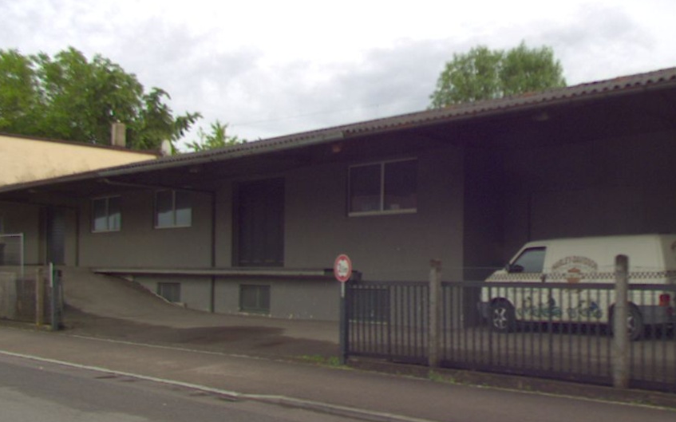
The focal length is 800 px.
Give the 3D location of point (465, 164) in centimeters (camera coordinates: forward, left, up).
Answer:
(1770, -288, 102)

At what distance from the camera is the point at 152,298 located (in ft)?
92.4

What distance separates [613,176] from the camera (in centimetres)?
1628

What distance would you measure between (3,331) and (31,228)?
1396 centimetres

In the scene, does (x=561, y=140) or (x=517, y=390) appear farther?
(x=561, y=140)

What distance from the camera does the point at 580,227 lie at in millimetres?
16897

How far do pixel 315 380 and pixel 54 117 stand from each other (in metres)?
45.3

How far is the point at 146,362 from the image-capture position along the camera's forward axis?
1525cm

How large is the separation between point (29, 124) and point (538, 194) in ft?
133

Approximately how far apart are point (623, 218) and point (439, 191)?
13.9 ft

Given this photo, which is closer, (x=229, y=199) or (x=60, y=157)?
(x=229, y=199)

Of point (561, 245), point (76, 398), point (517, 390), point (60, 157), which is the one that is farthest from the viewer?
point (60, 157)

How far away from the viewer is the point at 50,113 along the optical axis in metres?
54.1

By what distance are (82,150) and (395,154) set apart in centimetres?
2917

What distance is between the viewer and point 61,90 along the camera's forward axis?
51.9 m

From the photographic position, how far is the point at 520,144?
1823 cm

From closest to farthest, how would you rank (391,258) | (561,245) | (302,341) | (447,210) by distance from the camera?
(561,245), (302,341), (447,210), (391,258)

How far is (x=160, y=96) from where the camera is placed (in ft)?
164

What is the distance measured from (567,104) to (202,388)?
21.9 feet

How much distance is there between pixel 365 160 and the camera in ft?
62.8

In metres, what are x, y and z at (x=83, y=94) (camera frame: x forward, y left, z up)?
(48.93, 14.48, 6.45)

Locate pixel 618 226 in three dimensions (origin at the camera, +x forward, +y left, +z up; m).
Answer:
(16.18, -5.91, -0.30)

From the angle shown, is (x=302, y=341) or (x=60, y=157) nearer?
(x=302, y=341)
